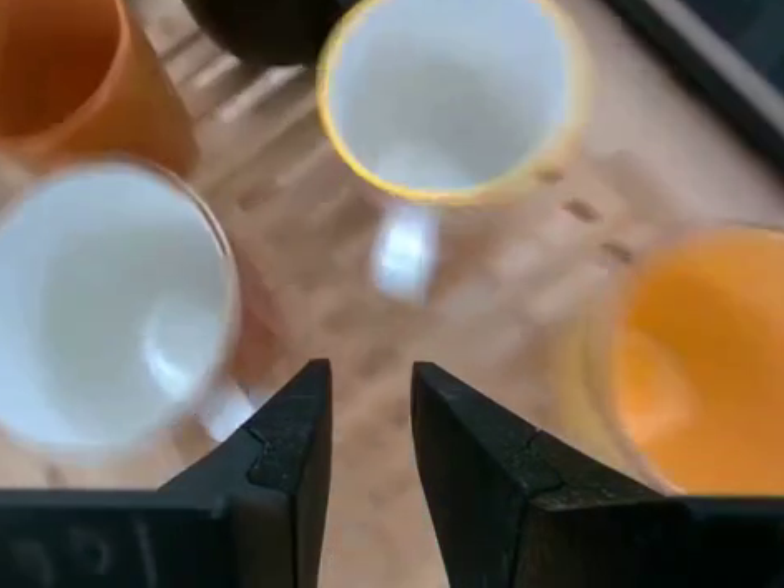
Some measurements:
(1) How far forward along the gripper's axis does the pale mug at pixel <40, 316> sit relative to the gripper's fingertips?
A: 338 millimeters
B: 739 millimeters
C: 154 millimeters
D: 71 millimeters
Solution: D
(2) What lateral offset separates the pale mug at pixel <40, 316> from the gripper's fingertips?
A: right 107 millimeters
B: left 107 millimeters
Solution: B
